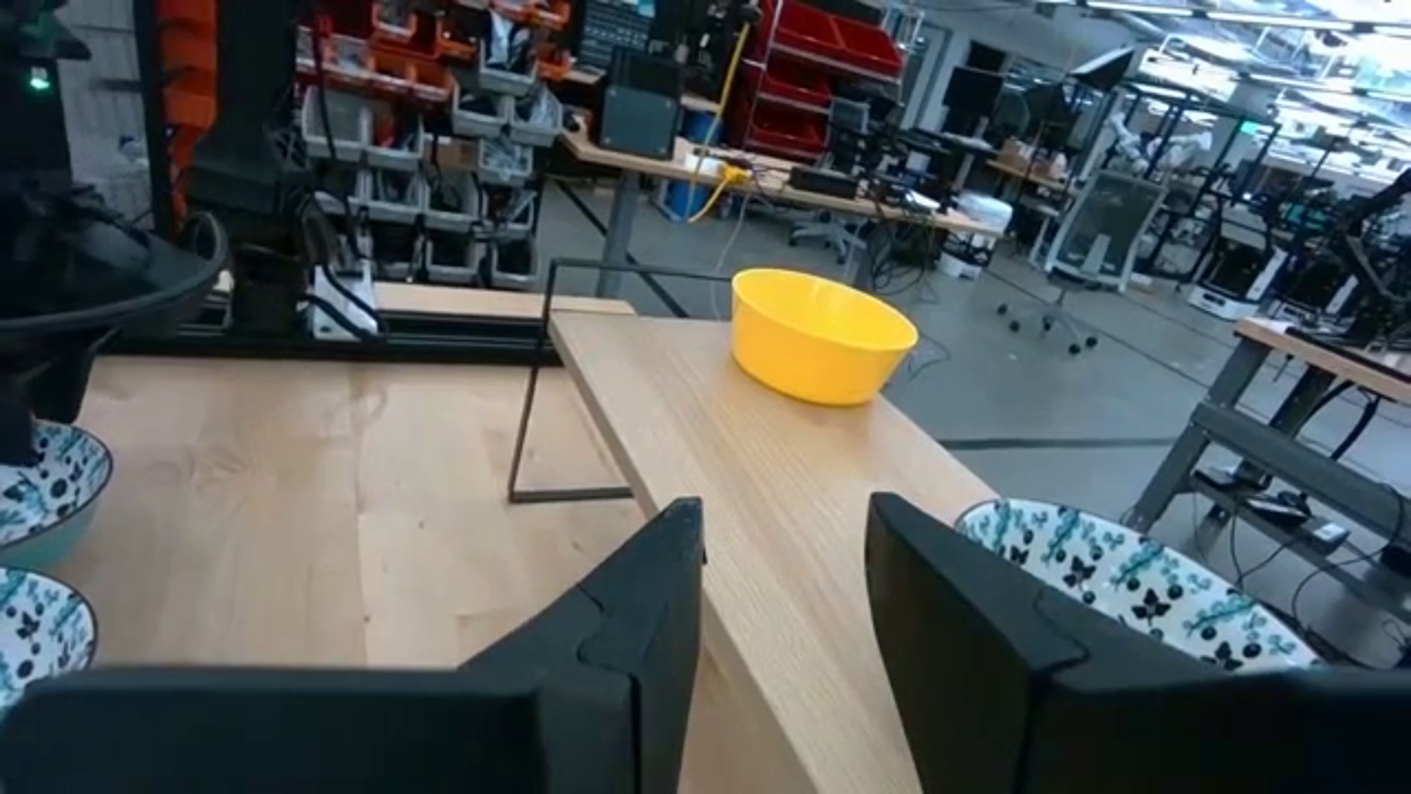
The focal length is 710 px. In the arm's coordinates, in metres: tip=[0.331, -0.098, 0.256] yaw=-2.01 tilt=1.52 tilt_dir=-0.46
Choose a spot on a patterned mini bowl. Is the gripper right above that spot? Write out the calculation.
Patterned mini bowl: at (47, 614)
Going straight down, the gripper lands: below the picture
Offset right in the picture: about -0.251 m
Offset up in the picture: about 0.139 m
Picture right, in the arm's axes = (cos(yaw), sin(yaw)) = (cos(-2.01), sin(-2.01)) = (-0.425, -0.905)
Picture up, in the arm's axes = (-sin(yaw), cos(yaw)) = (0.905, -0.425)
Move = offset right * picture right + offset up * picture up = -0.251 * (-0.425, -0.905) + 0.139 * (0.905, -0.425) = (0.232, 0.168) m
New position = tip + move = (0.331, -0.098) + (0.232, 0.168) = (0.563, 0.070) m
Length of the move = sqrt(0.232^2 + 0.168^2) = 0.286 m
Lined up (within 0.02 m)? 0.286 >= 0.02, so no
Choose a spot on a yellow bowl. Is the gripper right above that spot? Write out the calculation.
Yellow bowl: at (821, 340)
Going straight down, the gripper lands: below the picture
Offset right in the picture: about 0.065 m
Offset up in the picture: about 0.279 m
Picture right, in the arm's axes = (cos(yaw), sin(yaw)) = (cos(-2.01), sin(-2.01)) = (-0.425, -0.905)
Picture up, in the arm's axes = (-sin(yaw), cos(yaw)) = (0.905, -0.425)
Move = offset right * picture right + offset up * picture up = 0.065 * (-0.425, -0.905) + 0.279 * (0.905, -0.425) = (0.225, -0.177) m
New position = tip + move = (0.331, -0.098) + (0.225, -0.177) = (0.556, -0.275) m
Length of the move = sqrt(0.225^2 + (-0.177)^2) = 0.286 m
Lined up (within 0.02 m)? 0.286 >= 0.02, so no
